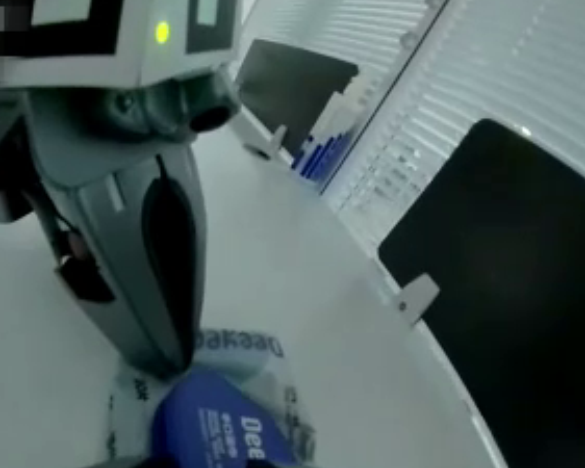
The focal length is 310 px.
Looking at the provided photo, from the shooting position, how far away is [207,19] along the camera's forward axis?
8.6 cm

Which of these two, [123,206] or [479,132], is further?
[479,132]

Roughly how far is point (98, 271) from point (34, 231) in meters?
0.13

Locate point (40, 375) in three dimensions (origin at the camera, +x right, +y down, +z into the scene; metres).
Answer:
(-0.114, 0.062, 0.103)

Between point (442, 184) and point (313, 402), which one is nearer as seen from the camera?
point (313, 402)

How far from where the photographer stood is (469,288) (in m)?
0.35

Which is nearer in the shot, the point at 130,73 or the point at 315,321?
the point at 130,73

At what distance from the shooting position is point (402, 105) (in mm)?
569

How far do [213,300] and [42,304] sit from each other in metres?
0.12

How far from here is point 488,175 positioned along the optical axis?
36.9 cm

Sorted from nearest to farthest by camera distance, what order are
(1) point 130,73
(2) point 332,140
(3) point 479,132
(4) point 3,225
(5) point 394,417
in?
1. (1) point 130,73
2. (4) point 3,225
3. (5) point 394,417
4. (3) point 479,132
5. (2) point 332,140

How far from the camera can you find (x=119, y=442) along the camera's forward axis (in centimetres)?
9.5

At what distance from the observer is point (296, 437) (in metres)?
0.14

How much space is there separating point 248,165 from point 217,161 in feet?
0.24

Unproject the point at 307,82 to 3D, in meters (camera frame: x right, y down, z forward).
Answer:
(0.046, -0.370, 0.769)

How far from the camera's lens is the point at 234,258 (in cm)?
28.0

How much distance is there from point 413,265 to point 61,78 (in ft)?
1.39

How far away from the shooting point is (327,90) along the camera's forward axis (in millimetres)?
690

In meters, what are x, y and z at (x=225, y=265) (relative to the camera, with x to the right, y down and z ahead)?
(-0.056, 0.026, 0.264)

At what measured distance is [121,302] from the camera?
9.9 cm

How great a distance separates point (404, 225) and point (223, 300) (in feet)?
1.01

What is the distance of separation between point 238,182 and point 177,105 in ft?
1.14

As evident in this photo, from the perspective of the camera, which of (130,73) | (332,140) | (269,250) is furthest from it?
(332,140)
